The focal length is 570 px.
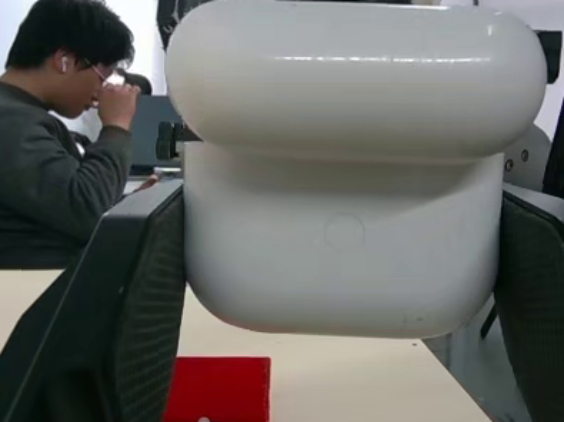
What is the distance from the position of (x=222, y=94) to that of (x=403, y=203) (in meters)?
0.031

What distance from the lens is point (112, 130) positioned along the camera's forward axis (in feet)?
3.337

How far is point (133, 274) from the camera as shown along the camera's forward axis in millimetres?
69

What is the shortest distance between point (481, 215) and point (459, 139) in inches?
0.60

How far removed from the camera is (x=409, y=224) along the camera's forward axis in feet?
0.278

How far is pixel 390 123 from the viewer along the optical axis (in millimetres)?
74

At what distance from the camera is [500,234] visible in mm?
90

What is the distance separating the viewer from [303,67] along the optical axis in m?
0.073

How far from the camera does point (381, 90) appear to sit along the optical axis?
0.239ft

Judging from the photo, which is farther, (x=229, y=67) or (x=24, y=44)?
(x=24, y=44)

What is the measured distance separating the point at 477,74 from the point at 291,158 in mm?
28

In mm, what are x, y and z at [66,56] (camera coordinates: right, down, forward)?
(-392, -282, 1008)

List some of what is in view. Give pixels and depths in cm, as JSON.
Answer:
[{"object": "small glossy white rounded case", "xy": [346, 188], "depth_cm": 8.5}]

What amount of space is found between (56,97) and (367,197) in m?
1.057

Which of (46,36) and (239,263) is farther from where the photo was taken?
(46,36)

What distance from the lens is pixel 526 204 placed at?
8.4cm

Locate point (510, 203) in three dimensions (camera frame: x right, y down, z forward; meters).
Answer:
(0.036, -0.001, 0.087)

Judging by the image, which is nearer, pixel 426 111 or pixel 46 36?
pixel 426 111
